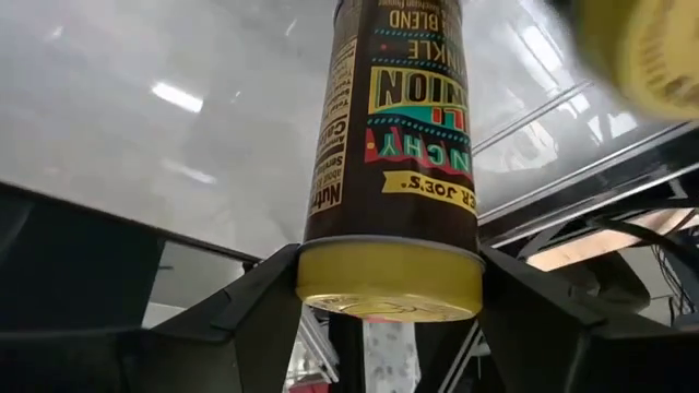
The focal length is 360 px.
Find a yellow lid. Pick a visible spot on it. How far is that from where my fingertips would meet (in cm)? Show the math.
Where the fingertips would meet: pixel (389, 257), depth ≈ 10.9 cm
Yellow lid: pixel (389, 282), depth ≈ 7.9 cm
Forward = object depth - fingertip depth = 7.9 - 10.9 = -3.0 cm
Right of the fingertips ≈ -0.3 cm
Down from the fingertips ≈ 0.1 cm
Total distance = sqrt(forward^2 + right^2 + down^2) = sqrt((-3.0)^2 + (-0.3)^2 + 0.1^2) = 3.0 cm
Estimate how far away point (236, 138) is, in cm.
23.0
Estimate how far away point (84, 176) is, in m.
0.254
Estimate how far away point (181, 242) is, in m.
0.349
